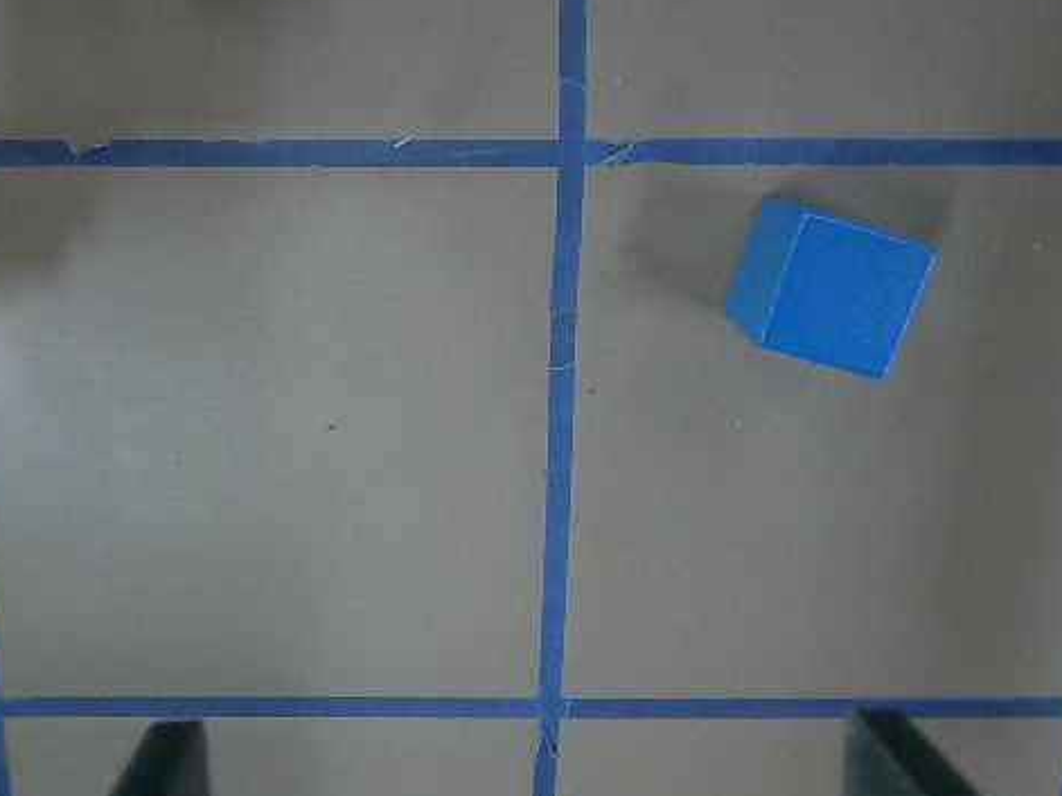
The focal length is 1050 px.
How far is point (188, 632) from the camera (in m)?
0.449
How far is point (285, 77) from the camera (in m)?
0.388
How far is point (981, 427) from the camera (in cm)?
42.4
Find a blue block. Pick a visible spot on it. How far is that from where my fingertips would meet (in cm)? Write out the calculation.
Where the fingertips would meet: at (519, 738), depth: about 16.0 cm
Blue block: at (826, 292), depth: about 35.7 cm
Ahead = object depth - fingertip depth = 35.7 - 16.0 = 19.7 cm
Right of the fingertips: about 11.9 cm
Down from the fingertips: about -8.1 cm
Distance = sqrt(ahead^2 + right^2 + down^2) = sqrt(19.7^2 + 11.9^2 + (-8.1)^2) = 24.4 cm
